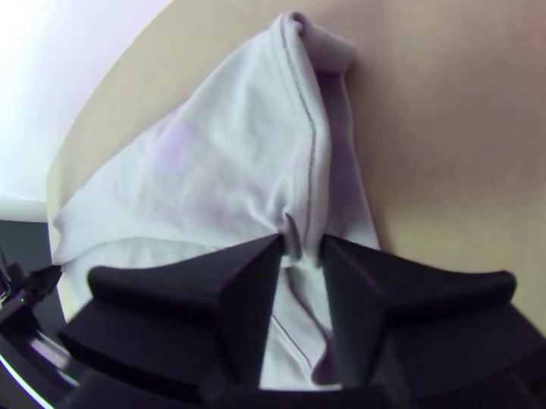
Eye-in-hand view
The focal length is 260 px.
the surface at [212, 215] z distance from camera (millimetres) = 150
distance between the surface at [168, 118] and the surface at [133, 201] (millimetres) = 77
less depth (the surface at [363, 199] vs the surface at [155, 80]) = surface at [363, 199]
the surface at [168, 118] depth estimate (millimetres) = 185
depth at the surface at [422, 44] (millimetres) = 99
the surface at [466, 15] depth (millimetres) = 82
